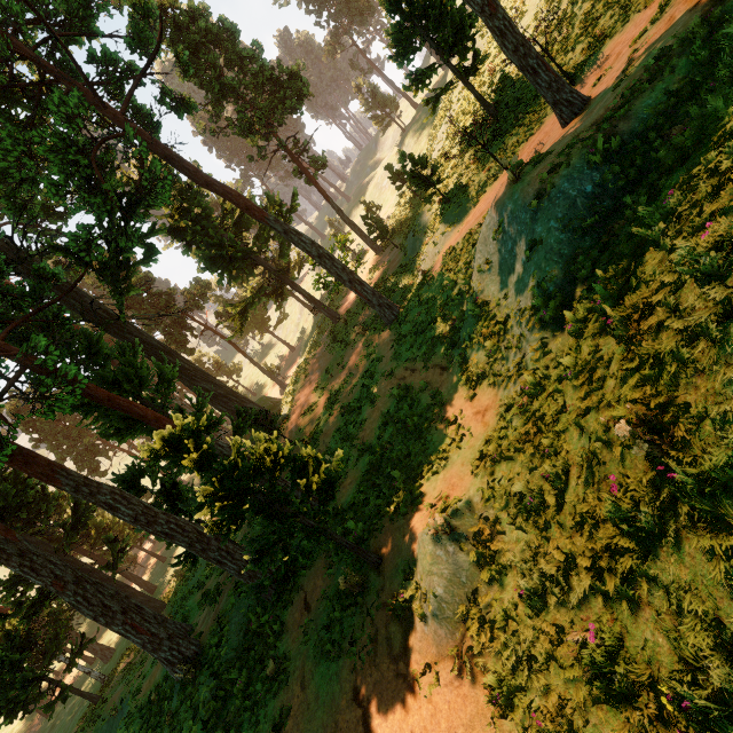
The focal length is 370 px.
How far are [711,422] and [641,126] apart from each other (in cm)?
720

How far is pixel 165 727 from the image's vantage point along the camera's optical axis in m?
12.6

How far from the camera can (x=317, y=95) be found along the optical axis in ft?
258

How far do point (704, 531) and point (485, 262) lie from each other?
9628 mm

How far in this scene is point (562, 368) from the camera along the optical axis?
6.80 m

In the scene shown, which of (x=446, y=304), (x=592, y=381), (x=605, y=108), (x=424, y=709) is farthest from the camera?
(x=446, y=304)

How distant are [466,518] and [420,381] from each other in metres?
6.29

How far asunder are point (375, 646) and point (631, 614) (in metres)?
5.56

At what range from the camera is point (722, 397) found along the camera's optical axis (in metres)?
3.27

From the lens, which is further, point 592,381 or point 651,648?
point 592,381

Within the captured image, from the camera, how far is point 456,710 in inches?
236

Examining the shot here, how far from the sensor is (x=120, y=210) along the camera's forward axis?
16125 millimetres

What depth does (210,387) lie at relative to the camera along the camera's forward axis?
24250mm

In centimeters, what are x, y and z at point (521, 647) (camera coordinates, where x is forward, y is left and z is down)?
(564, -239, 433)

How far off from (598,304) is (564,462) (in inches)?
102

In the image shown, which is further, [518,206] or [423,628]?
[518,206]

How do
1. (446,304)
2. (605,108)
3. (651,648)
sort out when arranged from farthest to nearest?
(446,304) → (605,108) → (651,648)

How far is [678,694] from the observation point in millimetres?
3590

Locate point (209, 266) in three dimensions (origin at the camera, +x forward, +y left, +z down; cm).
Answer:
(2448, 1052, -669)

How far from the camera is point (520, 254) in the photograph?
31.6 feet

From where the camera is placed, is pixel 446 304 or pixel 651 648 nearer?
pixel 651 648

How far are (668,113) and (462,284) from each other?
6.85 meters

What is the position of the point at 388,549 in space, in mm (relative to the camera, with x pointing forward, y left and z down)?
(9344, -569, 4657)
